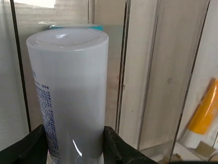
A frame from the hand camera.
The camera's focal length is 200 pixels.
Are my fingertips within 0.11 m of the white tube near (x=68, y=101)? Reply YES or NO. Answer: YES.
